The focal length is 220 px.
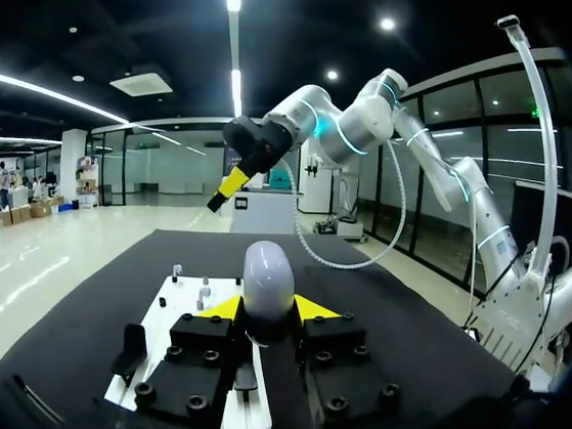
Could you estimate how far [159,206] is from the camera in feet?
14.951

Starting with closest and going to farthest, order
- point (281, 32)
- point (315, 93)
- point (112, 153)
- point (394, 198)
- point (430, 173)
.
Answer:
1. point (315, 93)
2. point (430, 173)
3. point (281, 32)
4. point (394, 198)
5. point (112, 153)

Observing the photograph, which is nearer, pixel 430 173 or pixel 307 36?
pixel 430 173

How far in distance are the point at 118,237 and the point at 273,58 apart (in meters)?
3.399

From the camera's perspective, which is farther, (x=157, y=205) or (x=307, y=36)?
(x=157, y=205)

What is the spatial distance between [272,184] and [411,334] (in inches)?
110.56

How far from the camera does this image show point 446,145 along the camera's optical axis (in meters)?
2.149

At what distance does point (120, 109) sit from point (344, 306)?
572.9 cm

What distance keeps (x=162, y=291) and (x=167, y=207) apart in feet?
16.492

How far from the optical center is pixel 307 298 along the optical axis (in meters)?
0.354

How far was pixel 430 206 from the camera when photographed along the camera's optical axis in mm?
2376

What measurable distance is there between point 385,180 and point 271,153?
3455mm

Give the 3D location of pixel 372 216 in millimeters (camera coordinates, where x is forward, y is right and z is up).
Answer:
(3569, 1525, -33)

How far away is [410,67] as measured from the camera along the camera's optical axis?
86.50 inches

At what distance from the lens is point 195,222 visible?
11.225ft

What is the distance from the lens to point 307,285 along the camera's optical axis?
1.331ft

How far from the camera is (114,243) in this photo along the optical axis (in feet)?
6.831

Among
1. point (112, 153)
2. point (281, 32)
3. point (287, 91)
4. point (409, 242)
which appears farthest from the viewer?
point (112, 153)

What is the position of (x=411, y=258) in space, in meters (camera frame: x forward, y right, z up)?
(2.484, 1.685, -0.577)

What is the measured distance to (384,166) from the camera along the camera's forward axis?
3336 mm

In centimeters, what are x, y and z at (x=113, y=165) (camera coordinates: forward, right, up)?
(430.3, -460.9, 134.7)

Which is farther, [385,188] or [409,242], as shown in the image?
[385,188]

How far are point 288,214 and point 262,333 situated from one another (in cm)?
254.3
